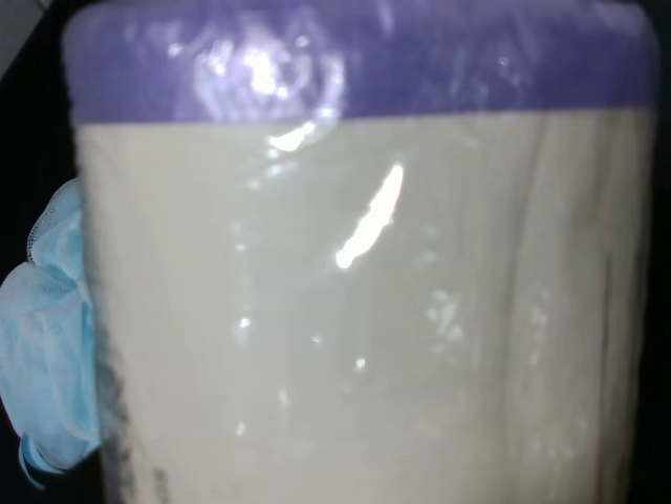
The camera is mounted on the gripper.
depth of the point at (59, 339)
281 millimeters
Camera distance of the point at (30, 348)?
287 millimeters
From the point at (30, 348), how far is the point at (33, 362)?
7 millimeters
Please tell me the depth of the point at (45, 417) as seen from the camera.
296 millimeters
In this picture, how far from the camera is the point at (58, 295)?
295 millimeters
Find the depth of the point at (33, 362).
288 millimeters
